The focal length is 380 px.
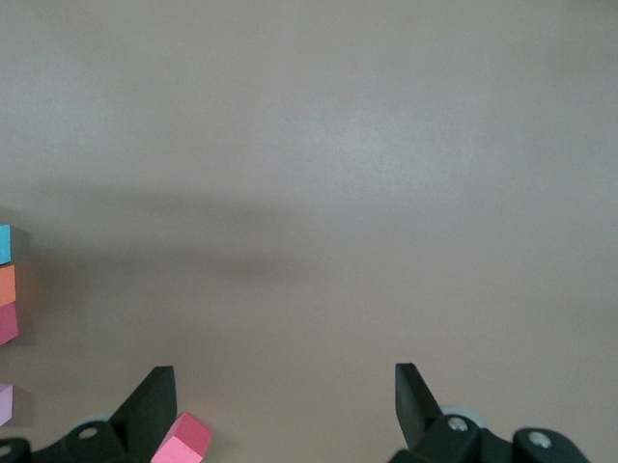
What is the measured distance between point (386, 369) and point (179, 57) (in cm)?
58.6

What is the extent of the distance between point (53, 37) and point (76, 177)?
20.1 centimetres

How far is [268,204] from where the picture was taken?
0.576 meters

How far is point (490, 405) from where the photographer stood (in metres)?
0.635

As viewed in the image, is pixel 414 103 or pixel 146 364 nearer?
pixel 414 103

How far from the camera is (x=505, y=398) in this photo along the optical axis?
2.079ft

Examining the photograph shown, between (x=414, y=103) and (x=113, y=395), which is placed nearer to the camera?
(x=414, y=103)

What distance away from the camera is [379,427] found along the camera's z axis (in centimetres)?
63.9

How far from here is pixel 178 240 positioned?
22.94 inches

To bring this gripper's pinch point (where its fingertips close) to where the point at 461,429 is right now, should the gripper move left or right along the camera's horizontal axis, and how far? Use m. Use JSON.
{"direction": "right", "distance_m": 0.052}

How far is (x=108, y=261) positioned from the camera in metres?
0.587

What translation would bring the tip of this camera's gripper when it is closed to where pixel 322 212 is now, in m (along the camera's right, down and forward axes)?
(0.027, -0.091, 0.415)

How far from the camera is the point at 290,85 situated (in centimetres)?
54.8

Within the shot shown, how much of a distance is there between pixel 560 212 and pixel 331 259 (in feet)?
1.207

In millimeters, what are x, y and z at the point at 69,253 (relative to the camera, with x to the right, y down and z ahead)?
(-382, 32, 584)

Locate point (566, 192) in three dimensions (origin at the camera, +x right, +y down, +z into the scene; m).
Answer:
(0.398, -0.063, 0.578)

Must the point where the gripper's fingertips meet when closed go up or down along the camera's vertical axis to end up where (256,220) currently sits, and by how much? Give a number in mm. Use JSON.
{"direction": "up", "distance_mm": 79}

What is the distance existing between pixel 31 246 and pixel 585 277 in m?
0.887

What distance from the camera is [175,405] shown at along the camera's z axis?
15.4 cm

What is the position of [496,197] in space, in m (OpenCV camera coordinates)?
(0.288, -0.056, 0.578)

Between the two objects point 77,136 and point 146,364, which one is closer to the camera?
point 77,136

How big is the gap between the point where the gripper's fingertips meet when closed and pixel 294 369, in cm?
48.6

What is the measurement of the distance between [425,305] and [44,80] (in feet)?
2.204

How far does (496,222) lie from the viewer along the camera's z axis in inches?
23.01

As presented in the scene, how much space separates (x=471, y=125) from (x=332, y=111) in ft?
0.693
